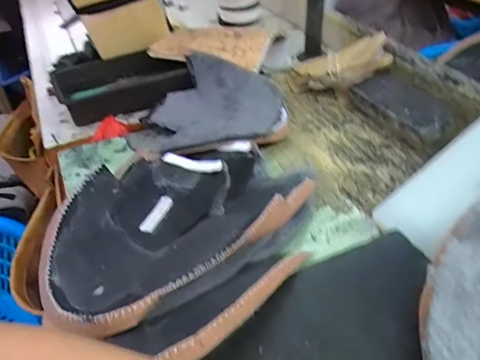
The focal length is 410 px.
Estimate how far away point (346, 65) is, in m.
0.652
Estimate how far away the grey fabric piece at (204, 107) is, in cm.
60.0
